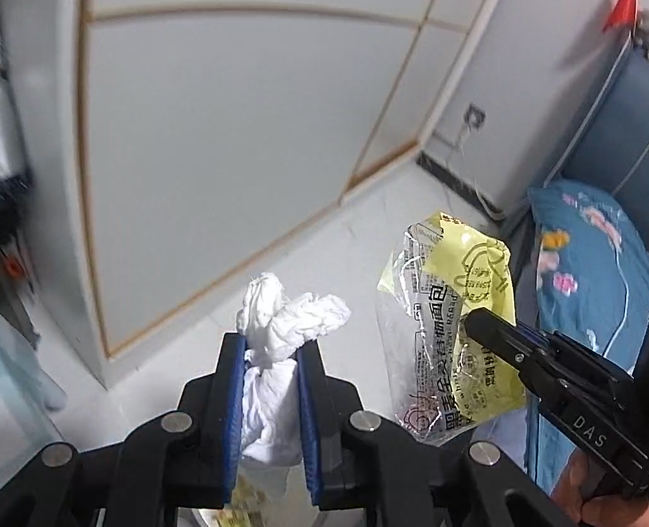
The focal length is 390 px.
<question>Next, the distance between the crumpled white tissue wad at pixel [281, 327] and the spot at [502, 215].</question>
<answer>around 178.2 centimeters</answer>
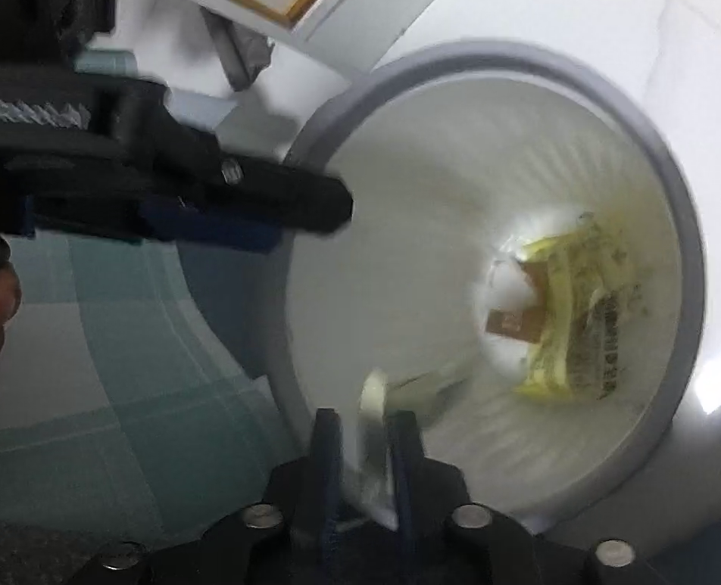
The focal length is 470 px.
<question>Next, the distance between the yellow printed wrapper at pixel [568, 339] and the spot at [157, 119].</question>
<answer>around 26.6 centimeters</answer>
